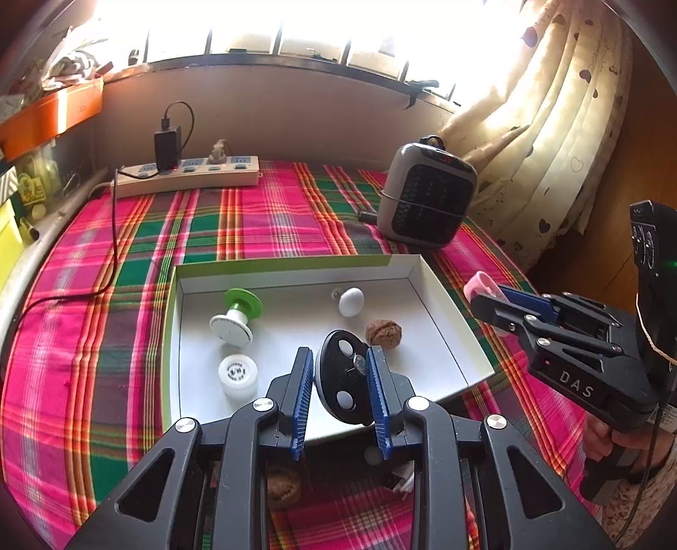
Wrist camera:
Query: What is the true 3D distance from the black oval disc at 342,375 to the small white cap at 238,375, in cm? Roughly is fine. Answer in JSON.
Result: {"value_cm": 8}
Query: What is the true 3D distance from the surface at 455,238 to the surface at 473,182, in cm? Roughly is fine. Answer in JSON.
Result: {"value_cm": 14}
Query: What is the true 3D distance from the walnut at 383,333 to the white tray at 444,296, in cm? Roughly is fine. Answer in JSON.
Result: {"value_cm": 8}
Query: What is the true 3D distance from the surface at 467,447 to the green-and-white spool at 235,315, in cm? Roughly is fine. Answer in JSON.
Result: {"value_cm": 16}
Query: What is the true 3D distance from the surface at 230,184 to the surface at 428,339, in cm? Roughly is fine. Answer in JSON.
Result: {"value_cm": 34}
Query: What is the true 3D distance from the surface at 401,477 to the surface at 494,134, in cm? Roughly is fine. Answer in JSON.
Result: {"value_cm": 64}
